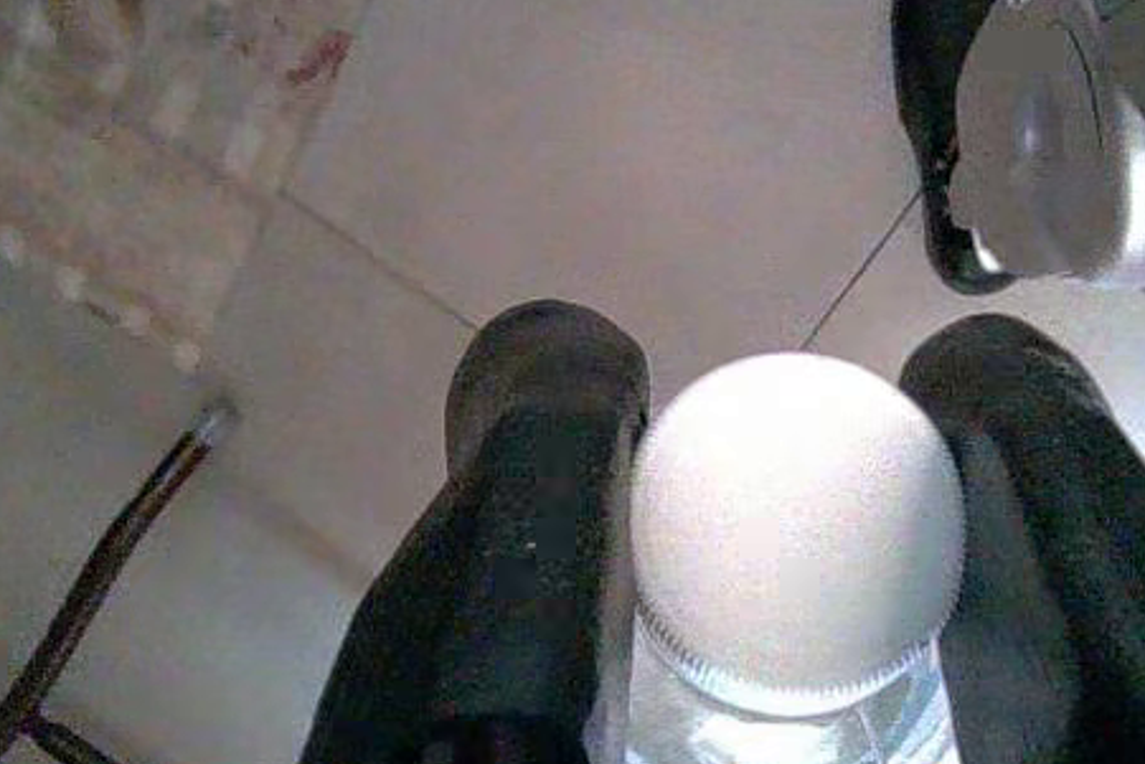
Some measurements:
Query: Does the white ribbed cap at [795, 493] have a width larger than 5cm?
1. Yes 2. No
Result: 2
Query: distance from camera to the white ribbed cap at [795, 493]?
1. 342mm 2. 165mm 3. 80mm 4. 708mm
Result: 3
